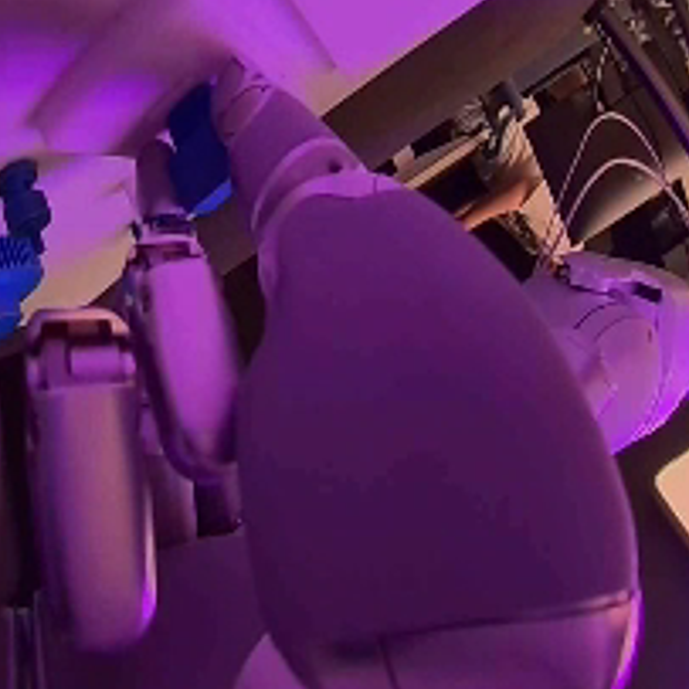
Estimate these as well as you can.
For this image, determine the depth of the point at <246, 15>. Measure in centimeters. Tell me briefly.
The distance from the camera to the point at <246, 15> is 10.9 cm.
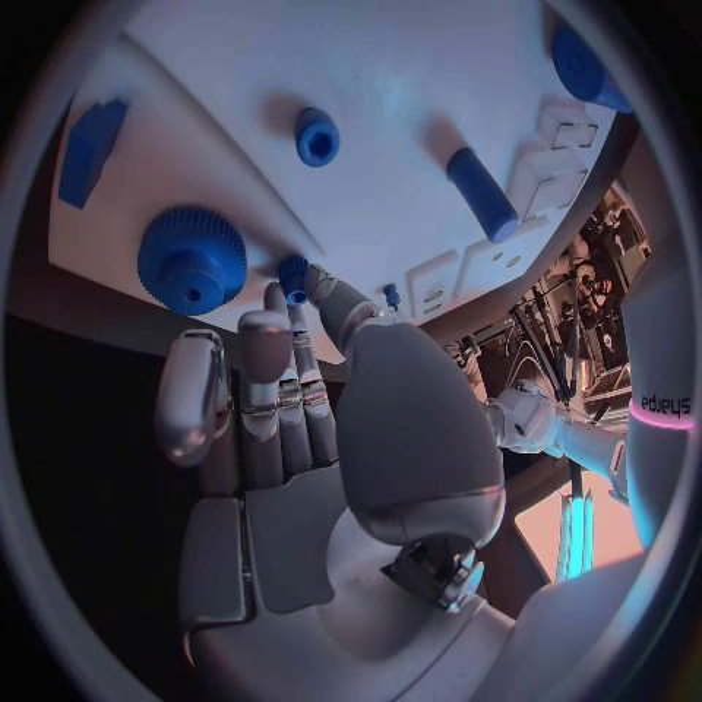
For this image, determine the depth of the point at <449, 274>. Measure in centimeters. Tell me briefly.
The distance from the camera to the point at <449, 274> is 17.9 cm.
